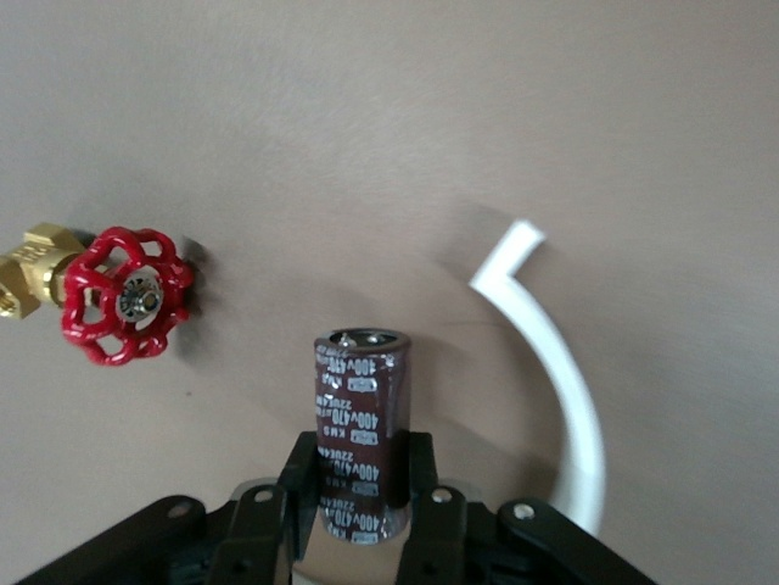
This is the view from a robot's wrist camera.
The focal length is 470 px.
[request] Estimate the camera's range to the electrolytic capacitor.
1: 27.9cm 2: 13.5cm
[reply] 2
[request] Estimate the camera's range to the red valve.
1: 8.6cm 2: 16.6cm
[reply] 2
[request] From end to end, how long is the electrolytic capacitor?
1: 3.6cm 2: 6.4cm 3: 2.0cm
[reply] 2
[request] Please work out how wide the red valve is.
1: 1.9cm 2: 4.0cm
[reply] 2
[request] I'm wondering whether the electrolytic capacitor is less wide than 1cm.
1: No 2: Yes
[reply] 1
